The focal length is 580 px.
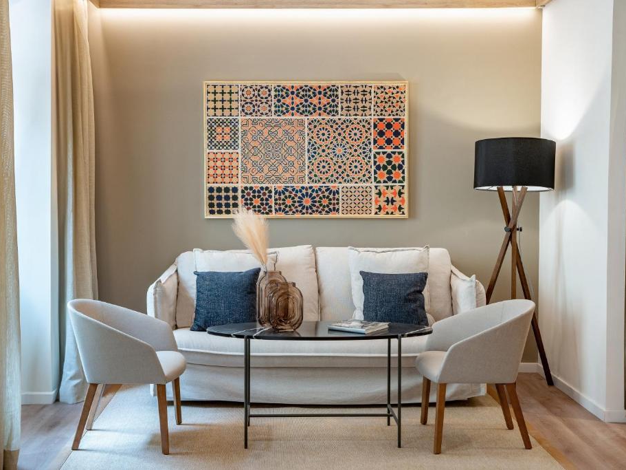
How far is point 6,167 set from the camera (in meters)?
2.65

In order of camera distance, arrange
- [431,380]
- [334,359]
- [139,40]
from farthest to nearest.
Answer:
1. [139,40]
2. [334,359]
3. [431,380]

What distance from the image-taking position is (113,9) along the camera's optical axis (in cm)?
429

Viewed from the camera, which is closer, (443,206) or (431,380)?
(431,380)

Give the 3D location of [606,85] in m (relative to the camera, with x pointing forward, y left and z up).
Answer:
(3.42, -1.69, 0.86)

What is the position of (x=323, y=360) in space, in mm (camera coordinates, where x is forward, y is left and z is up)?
(3454, -64, -743)

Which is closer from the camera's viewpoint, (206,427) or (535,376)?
(206,427)

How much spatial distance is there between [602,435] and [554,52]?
2602 mm

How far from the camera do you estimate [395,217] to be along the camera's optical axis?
14.4 ft

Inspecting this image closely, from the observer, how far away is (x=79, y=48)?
3874 millimetres

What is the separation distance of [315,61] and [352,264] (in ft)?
5.11

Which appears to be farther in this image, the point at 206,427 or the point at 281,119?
the point at 281,119

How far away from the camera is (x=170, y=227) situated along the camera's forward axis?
14.3ft

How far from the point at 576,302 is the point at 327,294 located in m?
1.60

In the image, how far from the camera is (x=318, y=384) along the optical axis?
3490 mm

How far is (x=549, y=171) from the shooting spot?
3831 mm

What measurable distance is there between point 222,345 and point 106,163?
5.81ft

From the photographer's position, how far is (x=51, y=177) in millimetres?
3577

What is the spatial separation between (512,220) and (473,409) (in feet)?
4.31

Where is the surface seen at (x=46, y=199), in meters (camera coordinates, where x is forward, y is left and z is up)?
(3.57, 1.65, 0.22)

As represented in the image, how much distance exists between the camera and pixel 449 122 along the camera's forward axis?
14.5ft

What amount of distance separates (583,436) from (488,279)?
1520 millimetres

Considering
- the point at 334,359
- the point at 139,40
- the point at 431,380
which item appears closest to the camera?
the point at 431,380
